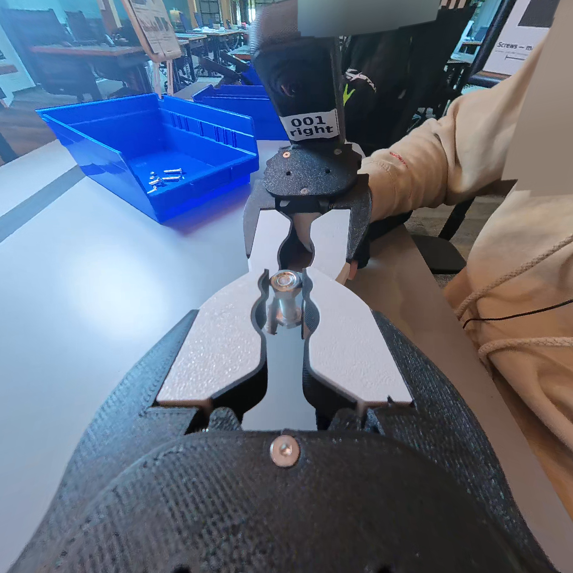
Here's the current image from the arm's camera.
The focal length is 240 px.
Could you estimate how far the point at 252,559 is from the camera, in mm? 37
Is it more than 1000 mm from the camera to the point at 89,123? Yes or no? No
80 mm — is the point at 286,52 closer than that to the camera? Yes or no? No
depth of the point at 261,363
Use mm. 73
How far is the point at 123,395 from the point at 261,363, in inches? 1.5
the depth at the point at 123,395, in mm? 64
